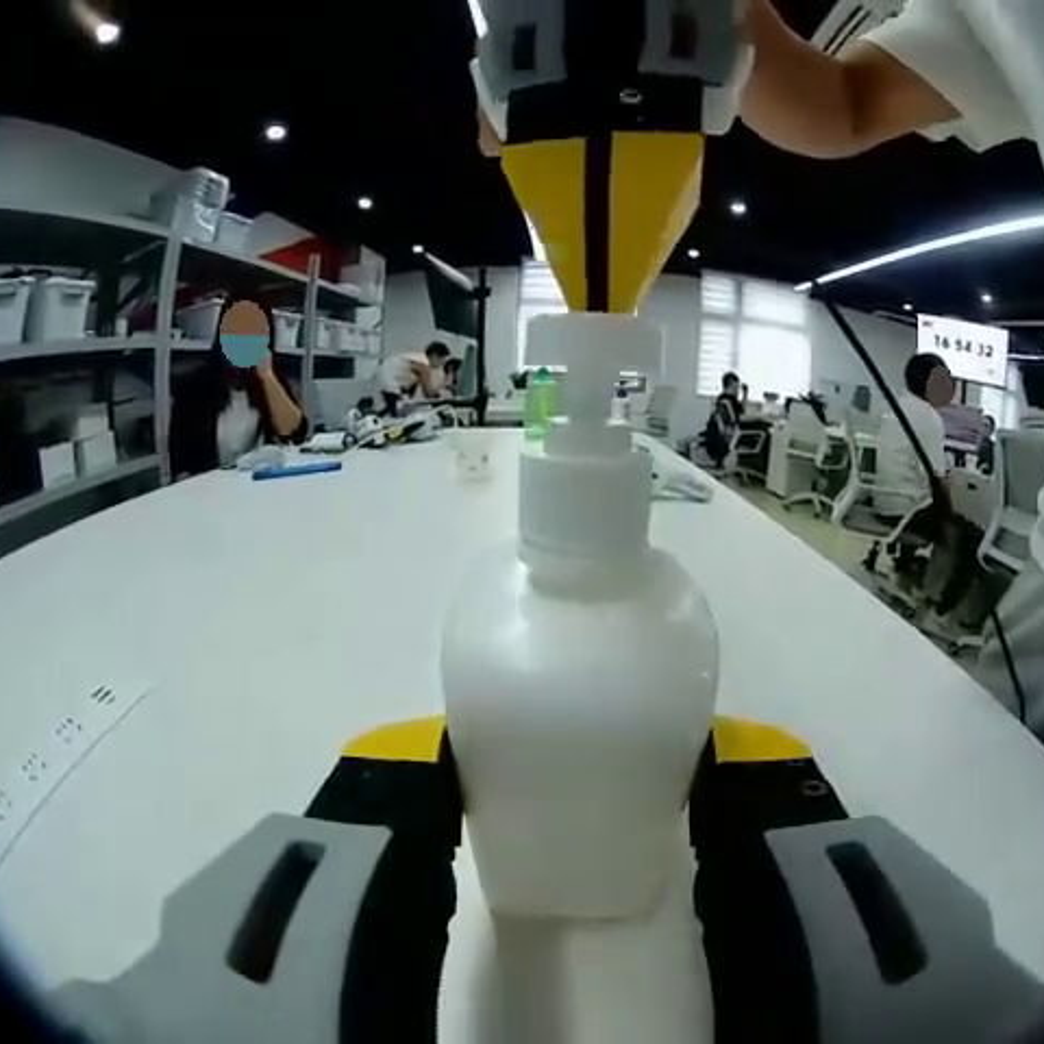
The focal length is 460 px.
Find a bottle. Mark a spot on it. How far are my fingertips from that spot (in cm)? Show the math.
Where the fingertips would meet: at (568, 701), depth ≈ 12.4 cm
Bottle: at (579, 636), depth ≈ 8.5 cm
Forward = object depth − fingertip depth = 8.5 − 12.4 = -3.9 cm
Right of the fingertips ≈ 0.3 cm
Down from the fingertips ≈ -2.9 cm
Straight-line distance = √(forward² + right² + down²) = √((-3.9)² + 0.3² + (-2.9)²) = 4.9 cm
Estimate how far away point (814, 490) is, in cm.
390.7
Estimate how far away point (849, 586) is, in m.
0.421
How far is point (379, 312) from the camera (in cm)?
409.4
